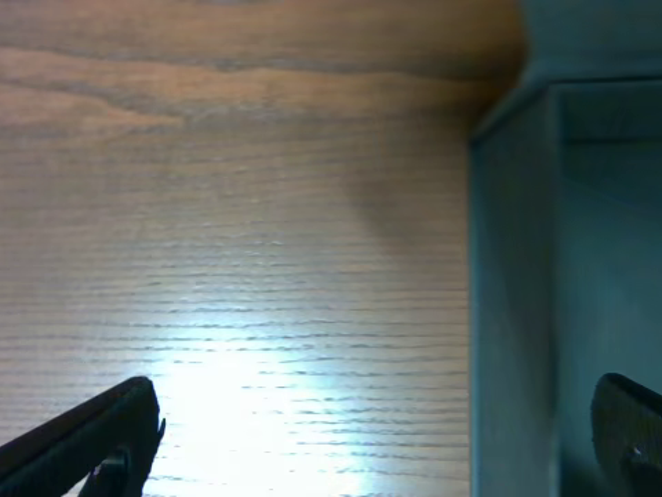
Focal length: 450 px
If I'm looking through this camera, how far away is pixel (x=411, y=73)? about 0.170 metres
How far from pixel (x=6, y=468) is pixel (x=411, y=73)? about 0.162 metres
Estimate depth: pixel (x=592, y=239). about 0.167 metres
